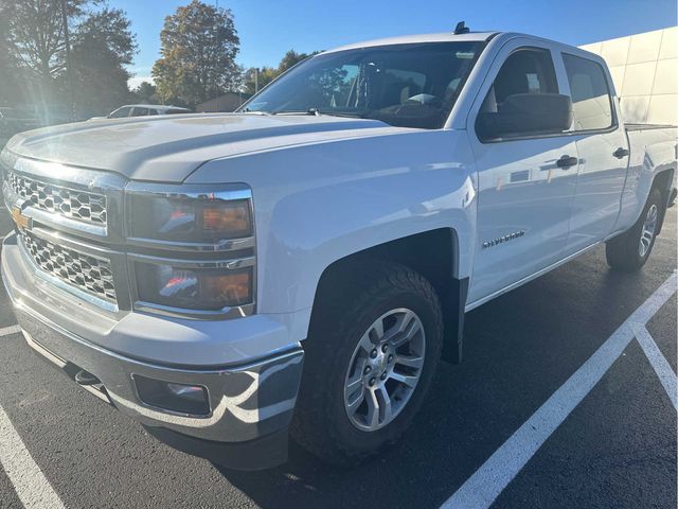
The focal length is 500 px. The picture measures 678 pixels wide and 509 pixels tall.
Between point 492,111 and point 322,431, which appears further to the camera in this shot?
point 492,111

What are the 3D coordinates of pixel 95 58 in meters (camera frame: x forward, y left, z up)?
(39.09, 18.91, 15.20)

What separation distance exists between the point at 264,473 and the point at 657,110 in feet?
82.9

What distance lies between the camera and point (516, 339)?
3758 millimetres

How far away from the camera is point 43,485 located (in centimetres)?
217

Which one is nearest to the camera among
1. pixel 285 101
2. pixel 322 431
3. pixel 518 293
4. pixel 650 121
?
pixel 322 431

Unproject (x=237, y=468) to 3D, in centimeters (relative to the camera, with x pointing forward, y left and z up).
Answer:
(182, 37, -77)

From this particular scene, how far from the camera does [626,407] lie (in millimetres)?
2885

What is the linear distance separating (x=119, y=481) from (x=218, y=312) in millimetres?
1136

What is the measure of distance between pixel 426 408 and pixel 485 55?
201cm

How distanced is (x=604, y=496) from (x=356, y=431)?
113 centimetres

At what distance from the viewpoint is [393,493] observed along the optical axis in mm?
2207

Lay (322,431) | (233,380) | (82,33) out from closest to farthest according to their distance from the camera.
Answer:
1. (233,380)
2. (322,431)
3. (82,33)

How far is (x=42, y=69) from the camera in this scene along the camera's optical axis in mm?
37750

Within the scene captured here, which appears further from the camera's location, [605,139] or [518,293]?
[518,293]

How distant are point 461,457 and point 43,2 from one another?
44460mm

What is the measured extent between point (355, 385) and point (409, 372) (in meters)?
0.41

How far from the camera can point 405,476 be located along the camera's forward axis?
2312mm

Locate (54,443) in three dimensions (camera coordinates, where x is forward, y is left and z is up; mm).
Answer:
(2432, 1376, -915)

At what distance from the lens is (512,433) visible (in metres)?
2.63

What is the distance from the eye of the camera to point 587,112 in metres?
3.78

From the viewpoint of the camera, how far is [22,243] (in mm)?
2428

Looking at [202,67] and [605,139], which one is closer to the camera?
[605,139]
